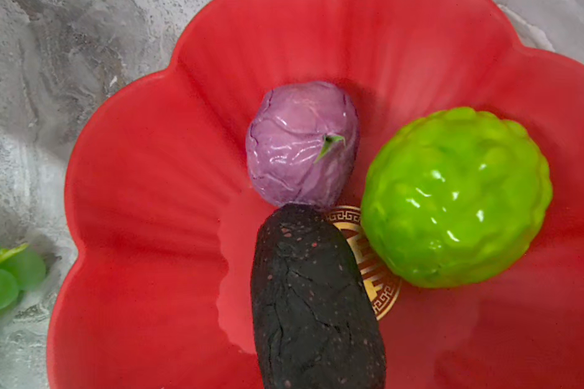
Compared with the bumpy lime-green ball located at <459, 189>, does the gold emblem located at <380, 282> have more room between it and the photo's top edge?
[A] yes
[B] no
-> A
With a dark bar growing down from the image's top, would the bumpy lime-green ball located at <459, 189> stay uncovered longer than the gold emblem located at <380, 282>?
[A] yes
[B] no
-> B
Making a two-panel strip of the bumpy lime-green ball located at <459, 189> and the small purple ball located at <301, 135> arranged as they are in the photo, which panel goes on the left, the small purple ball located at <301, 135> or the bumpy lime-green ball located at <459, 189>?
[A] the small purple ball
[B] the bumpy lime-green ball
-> A
